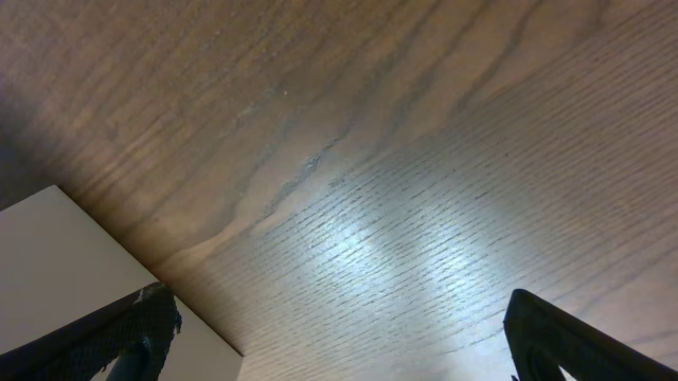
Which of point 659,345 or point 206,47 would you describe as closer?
point 206,47

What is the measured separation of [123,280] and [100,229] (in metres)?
0.039

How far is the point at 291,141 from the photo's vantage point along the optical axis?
198 mm

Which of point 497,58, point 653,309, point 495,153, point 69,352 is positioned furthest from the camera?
point 653,309

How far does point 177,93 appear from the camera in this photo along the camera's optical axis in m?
0.190

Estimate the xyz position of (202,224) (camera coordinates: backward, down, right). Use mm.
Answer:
(-227, 24, -88)

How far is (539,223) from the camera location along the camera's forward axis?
211 millimetres

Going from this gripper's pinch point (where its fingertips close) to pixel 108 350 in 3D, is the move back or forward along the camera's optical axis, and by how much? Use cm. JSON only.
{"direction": "back", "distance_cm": 2.4}

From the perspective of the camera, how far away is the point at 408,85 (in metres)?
0.180

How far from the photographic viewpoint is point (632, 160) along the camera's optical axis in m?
0.190

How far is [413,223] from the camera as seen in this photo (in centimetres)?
21.7

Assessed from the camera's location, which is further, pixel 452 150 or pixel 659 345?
pixel 659 345

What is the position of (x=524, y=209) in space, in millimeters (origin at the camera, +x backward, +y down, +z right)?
(-207, 12, 115)

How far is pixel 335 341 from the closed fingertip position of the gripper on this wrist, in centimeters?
19.1

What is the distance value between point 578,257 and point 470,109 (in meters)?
0.127

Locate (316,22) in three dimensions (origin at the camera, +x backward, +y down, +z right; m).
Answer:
(-0.170, -0.083, -0.010)

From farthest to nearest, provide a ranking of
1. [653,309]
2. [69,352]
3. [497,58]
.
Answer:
[653,309] → [497,58] → [69,352]

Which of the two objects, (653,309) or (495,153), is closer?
(495,153)

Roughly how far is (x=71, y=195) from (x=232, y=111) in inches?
5.05

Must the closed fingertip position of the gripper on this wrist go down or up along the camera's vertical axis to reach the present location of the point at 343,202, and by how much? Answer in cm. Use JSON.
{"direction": "up", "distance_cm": 2.6}

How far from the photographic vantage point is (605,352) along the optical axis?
0.200ft

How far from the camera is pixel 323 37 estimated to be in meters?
0.173

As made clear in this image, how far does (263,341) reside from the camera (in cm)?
27.1

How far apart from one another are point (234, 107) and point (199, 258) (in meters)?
0.112

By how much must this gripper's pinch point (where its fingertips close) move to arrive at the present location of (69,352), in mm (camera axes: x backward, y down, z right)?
(34, -6, -47)

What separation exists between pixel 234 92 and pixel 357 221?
0.346ft

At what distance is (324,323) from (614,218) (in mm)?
203
